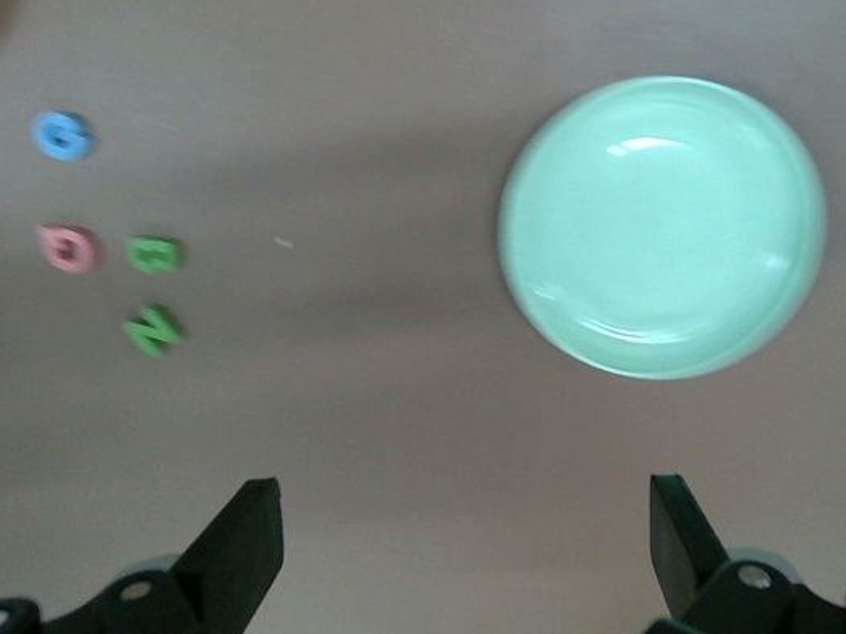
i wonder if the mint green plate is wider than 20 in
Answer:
no
